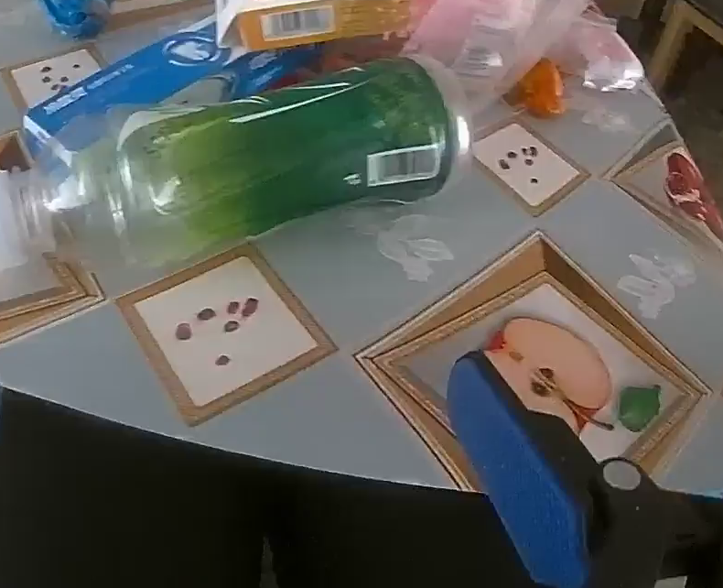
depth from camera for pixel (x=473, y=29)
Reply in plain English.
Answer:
Along the camera's viewing axis, pixel (x=473, y=29) is 11.1 in out.
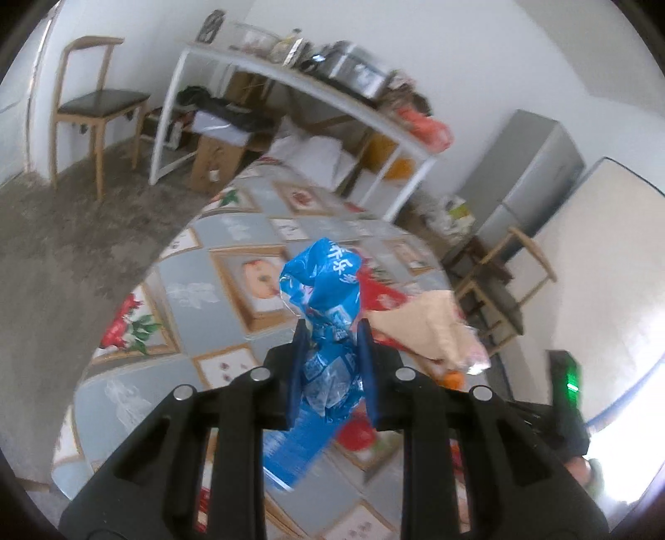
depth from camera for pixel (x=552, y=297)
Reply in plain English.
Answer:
Along the camera's viewing axis, pixel (x=552, y=297) is 49.3 in out.
